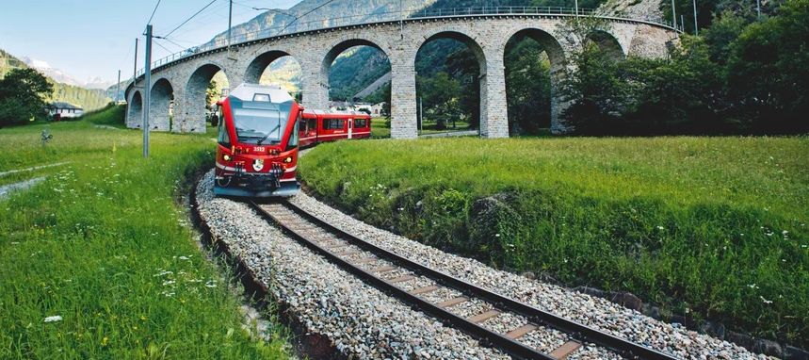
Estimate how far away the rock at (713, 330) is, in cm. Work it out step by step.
Edge pixels: (699, 326), (725, 333)
Actual size: about 34.2 cm
Apparent size = sqrt((725 - 699)^2 + (333 - 326)^2) = 27 px
Focal length: about 420 px
Distance = focal length * actual size / apparent size = 420 * 34.2 / 27 = 532.0 cm
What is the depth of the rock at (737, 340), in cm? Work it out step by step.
Edge pixels: (724, 334), (752, 344)
Actual size: about 35.0 cm
Apparent size = sqrt((752 - 724)^2 + (344 - 334)^2) = 30 px
Distance = focal length * actual size / apparent size = 420 * 35.0 / 30 = 490.0 cm
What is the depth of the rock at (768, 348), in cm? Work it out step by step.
Edge pixels: (753, 345), (784, 352)
Actual size: about 36.2 cm
Apparent size = sqrt((784 - 753)^2 + (352 - 345)^2) = 32 px
Distance = focal length * actual size / apparent size = 420 * 36.2 / 32 = 475.1 cm
